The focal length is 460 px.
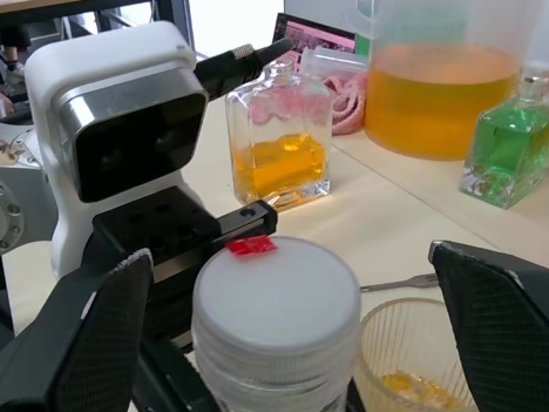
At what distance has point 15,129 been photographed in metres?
0.218

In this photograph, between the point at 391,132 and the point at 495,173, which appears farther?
the point at 391,132

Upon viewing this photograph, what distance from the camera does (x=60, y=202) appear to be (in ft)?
0.481

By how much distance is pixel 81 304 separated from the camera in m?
0.069

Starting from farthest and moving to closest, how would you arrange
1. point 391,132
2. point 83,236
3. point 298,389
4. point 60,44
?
point 391,132 → point 83,236 → point 60,44 → point 298,389

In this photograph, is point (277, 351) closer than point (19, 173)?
Yes

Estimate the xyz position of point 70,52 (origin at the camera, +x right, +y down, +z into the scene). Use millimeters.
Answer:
(-53, -40, 117)

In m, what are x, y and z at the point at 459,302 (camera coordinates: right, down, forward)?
(0.037, 0.019, 0.092)

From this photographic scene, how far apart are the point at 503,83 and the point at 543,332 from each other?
536 mm

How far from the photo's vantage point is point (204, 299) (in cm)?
10.1

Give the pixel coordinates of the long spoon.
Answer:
[398, 285]

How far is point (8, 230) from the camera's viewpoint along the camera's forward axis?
0.210m

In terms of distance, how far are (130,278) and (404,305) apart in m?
0.183

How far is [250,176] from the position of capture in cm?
45.2

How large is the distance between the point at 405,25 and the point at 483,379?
50.3 centimetres

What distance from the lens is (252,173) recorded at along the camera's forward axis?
44.7 centimetres

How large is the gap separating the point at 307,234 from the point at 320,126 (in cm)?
10.5

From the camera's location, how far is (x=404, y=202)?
488mm
